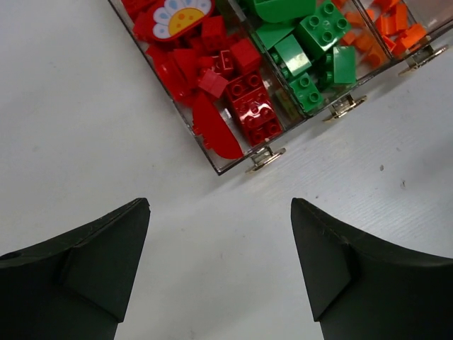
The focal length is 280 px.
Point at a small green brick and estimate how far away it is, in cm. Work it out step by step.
Position in the image: (287, 52)
Opposite edges: (280, 42), (300, 74)
Span in the image = √((300 − 280)² + (74 − 42)²) = 38 px
Physical span ≈ 3.2 cm
Depth = focal length × physical span ÷ span in the image = 280 × 3.2 ÷ 38 = 23.6 cm
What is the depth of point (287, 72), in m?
0.24
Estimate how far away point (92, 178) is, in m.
0.27
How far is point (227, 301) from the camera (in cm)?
27.4
